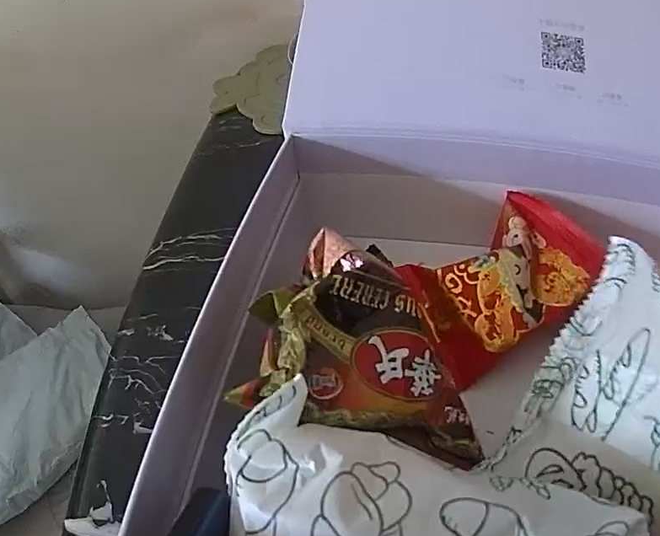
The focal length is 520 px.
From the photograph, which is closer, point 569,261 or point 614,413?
point 614,413

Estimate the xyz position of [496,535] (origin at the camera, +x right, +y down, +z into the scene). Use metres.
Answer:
(0.029, 0.046, 0.077)

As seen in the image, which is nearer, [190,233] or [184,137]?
[190,233]

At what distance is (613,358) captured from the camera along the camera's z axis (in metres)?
0.114

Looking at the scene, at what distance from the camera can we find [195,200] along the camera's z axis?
0.287m

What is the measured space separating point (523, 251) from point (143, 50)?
16.68 inches

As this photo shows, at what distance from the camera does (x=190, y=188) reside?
29.6 centimetres

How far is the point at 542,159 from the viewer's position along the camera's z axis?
193mm

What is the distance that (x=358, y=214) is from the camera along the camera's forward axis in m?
0.231

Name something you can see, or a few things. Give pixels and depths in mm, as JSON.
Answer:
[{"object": "open lilac cardboard box", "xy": [186, 407], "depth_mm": 131}]

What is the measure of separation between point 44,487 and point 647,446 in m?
0.541

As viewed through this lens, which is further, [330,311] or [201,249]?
[201,249]

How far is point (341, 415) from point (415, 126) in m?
0.124

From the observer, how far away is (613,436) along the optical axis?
102mm

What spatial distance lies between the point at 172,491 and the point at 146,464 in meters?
0.014

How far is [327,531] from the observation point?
0.085 meters

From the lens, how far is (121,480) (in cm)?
17.0

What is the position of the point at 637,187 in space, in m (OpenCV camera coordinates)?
(0.126, -0.038, 0.187)
